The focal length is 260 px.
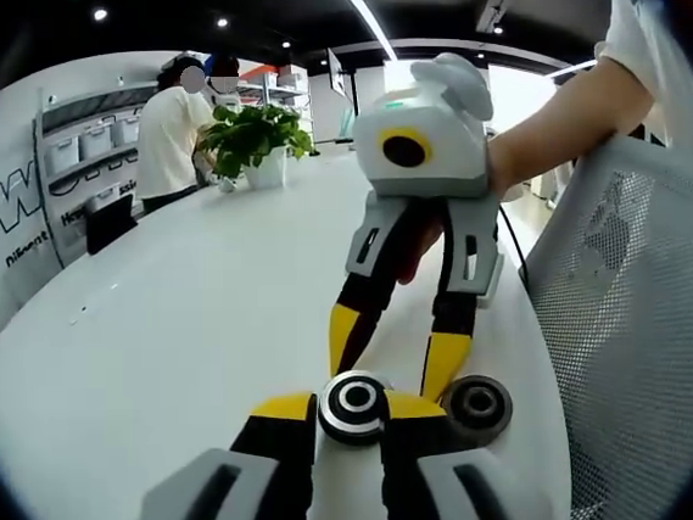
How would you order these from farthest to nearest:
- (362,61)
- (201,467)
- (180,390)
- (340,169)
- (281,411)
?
1. (362,61)
2. (340,169)
3. (180,390)
4. (281,411)
5. (201,467)

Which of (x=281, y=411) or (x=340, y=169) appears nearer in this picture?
(x=281, y=411)

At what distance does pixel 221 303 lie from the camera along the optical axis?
0.243m

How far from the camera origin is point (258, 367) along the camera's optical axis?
16.8cm

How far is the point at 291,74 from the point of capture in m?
3.591

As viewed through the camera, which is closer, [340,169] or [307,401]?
[307,401]

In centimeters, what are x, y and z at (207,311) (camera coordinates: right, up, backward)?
(-14.2, -5.0, -23.2)

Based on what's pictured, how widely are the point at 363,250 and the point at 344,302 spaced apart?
0.037 meters

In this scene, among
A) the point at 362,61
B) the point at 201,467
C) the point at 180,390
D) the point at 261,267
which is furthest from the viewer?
the point at 362,61

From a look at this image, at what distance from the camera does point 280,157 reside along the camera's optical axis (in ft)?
2.435

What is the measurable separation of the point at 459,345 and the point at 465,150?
9.9 cm

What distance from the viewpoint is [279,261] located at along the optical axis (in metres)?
0.314

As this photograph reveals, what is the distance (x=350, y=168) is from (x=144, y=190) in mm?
1003

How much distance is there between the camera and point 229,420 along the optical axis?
12.7 cm

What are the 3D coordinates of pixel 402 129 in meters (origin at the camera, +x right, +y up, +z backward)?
(0.027, 0.064, -0.113)

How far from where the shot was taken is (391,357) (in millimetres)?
167

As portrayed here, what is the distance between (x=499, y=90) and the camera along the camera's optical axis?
3992 millimetres

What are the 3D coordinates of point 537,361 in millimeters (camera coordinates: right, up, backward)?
(140, -72, -139)

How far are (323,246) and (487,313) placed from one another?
0.219m

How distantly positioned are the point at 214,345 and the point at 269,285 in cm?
9.3

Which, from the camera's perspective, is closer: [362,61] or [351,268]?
[351,268]

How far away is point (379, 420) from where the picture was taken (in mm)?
107

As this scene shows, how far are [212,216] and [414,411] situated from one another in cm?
63.3
